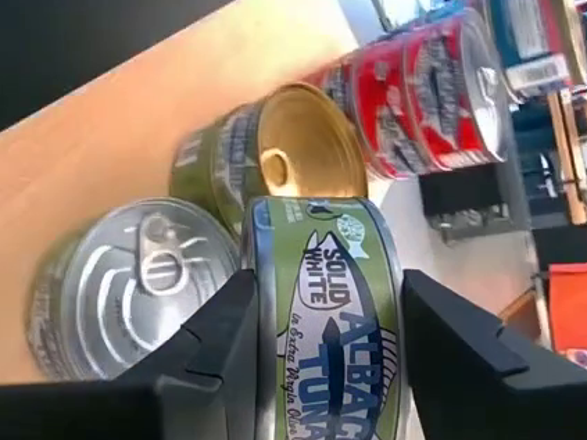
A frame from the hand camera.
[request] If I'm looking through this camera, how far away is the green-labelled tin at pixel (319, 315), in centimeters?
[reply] approx. 9.2 centimeters
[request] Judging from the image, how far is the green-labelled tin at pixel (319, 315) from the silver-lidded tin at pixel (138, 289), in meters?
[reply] approx. 0.099 meters
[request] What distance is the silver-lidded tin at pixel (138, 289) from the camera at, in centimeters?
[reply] approx. 16.9 centimeters
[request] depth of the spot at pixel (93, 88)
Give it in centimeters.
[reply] approx. 20.4 centimeters
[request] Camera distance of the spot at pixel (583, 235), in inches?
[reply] approx. 141.1 inches
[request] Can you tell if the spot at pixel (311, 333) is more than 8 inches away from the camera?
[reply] no
